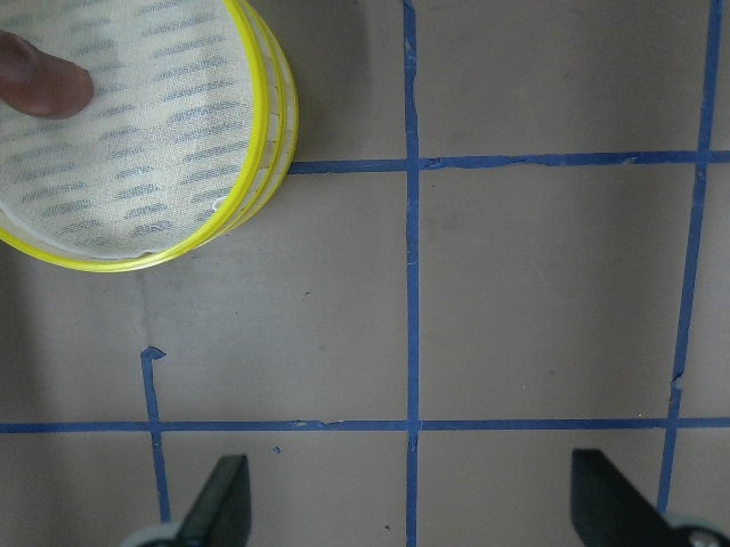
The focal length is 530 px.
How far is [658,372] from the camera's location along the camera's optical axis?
474 mm

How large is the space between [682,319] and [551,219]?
0.490 feet

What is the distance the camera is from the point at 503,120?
1.414 ft

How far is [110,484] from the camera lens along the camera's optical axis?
52.0 cm

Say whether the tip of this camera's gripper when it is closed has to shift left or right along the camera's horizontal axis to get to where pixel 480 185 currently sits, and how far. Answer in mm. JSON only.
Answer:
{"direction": "right", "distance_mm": 81}

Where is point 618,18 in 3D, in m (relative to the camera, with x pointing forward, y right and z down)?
(0.411, 0.193, -0.197)

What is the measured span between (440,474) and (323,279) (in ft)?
0.721

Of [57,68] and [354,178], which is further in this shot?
[354,178]

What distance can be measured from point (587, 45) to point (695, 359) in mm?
289

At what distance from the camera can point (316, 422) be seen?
497 mm

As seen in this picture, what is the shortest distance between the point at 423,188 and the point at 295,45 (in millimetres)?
155

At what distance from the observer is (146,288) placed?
47.3 cm

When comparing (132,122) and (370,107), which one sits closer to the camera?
(132,122)

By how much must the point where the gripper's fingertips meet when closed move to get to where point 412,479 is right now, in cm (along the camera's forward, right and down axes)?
(34.7, 2.8, 14.1)

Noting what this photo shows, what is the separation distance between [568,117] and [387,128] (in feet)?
0.485

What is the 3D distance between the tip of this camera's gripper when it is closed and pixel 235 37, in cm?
29.4

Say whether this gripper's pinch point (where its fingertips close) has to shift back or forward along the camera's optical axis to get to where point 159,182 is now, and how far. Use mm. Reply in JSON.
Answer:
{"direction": "forward", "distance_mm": 204}

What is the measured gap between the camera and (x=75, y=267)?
342 mm

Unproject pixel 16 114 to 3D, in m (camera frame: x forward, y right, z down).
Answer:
(0.356, -0.241, -0.106)

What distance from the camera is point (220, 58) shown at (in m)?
0.344

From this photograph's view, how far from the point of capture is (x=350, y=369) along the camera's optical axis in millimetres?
484

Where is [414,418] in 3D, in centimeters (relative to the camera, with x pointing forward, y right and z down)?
(49.2, 4.0, 13.9)

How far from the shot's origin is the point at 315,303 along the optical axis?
0.471 m

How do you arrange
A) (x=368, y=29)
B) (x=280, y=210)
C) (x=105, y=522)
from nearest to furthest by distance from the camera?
(x=368, y=29) < (x=280, y=210) < (x=105, y=522)

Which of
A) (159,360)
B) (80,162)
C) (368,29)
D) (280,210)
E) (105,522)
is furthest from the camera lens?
(105,522)

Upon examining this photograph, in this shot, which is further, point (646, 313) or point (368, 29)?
point (646, 313)

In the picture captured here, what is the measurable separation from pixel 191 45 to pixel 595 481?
0.339m
